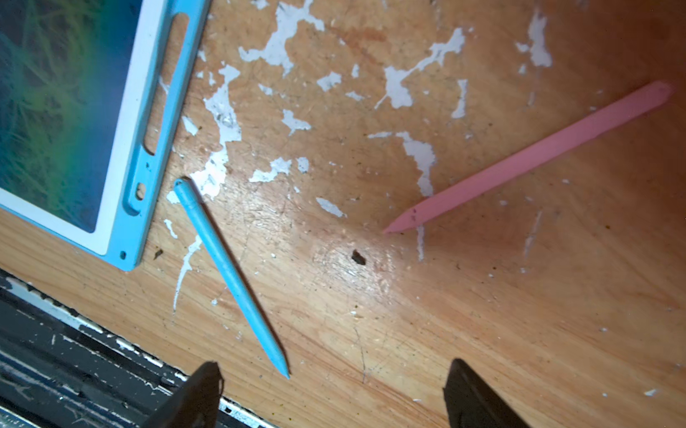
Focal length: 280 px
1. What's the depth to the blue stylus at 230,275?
14.5 cm
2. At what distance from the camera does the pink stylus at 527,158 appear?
12.3 cm
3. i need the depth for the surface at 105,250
14.8 cm
